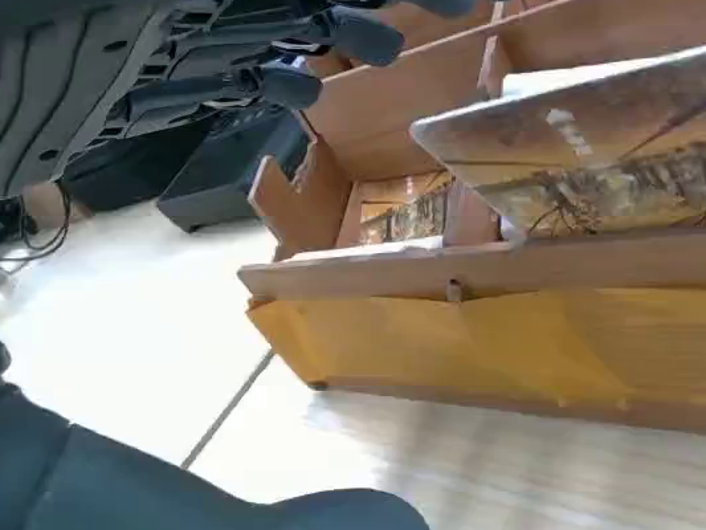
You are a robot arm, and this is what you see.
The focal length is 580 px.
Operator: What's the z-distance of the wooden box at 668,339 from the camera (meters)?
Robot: The wooden box at 668,339 sits about 0.133 meters away.
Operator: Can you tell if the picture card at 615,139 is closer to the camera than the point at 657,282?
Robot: Yes
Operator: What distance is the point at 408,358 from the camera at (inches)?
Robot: 7.8 inches.
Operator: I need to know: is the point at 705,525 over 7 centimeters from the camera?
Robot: Yes
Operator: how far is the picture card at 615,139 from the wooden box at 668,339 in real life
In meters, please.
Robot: That's roughly 0.065 meters.
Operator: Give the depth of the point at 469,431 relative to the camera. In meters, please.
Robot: Around 0.195 meters.
